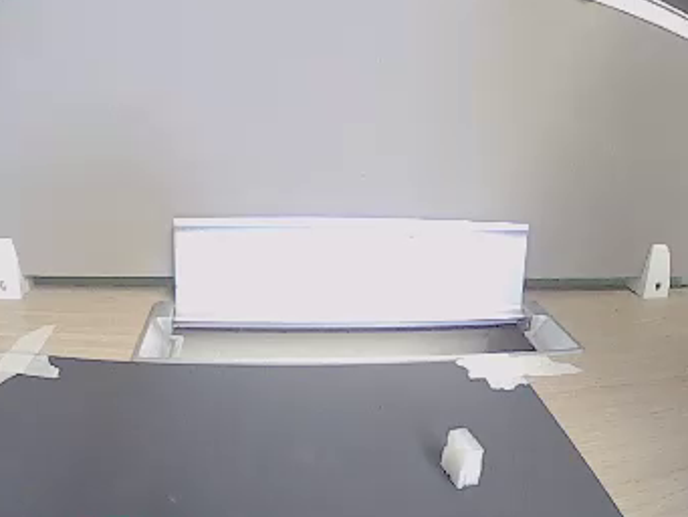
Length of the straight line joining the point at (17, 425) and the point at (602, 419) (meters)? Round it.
0.38 m

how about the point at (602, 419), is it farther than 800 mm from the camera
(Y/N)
N

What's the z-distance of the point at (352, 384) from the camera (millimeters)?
372 mm

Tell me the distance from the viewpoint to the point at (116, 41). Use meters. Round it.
0.41 m

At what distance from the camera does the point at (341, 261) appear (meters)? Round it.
0.48 m

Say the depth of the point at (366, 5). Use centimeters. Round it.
43 cm

